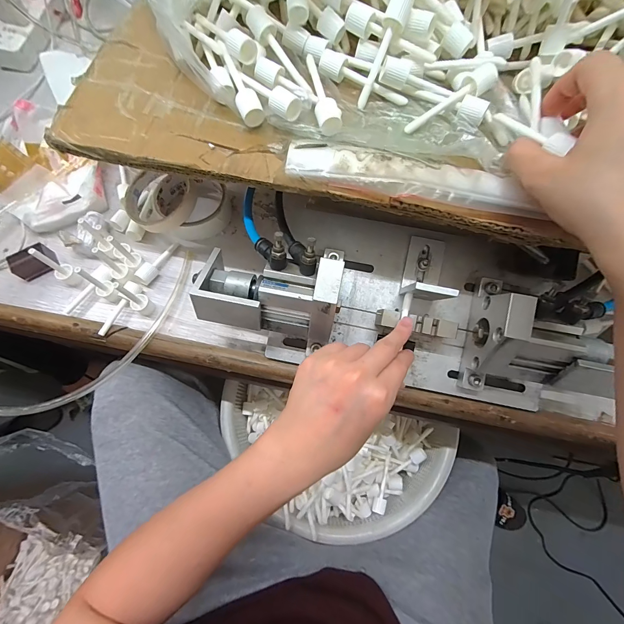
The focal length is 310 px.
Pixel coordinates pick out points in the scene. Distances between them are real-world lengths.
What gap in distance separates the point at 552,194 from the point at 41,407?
44.4 centimetres

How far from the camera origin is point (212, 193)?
1.382 ft

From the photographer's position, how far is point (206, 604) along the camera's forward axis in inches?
12.86

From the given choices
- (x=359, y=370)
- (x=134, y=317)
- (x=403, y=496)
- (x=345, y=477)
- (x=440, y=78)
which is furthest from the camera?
(x=403, y=496)

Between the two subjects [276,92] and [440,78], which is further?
[440,78]

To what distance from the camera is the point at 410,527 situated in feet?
1.408

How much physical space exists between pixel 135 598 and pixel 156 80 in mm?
419

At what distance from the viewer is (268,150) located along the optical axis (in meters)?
0.257

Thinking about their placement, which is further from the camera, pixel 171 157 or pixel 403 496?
pixel 403 496

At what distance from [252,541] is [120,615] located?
0.180 metres

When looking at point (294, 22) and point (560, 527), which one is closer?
point (294, 22)

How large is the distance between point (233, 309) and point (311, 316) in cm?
6.7

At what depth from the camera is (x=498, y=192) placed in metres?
0.226

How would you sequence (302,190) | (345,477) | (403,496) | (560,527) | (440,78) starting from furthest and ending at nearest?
(560,527), (403,496), (345,477), (440,78), (302,190)

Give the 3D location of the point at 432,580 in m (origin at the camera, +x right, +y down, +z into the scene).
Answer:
(0.146, 0.326, 0.382)

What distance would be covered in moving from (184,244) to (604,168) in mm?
381

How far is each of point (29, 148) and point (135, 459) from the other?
386 millimetres

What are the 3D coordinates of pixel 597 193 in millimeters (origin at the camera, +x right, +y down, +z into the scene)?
(155, -64, 171)

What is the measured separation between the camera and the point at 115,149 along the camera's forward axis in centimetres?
25.9

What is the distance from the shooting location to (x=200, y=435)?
39.9 centimetres

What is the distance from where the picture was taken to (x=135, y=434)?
358 mm

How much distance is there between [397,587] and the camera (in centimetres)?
37.5

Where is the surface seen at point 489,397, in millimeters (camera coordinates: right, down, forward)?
(181, 88, 321)
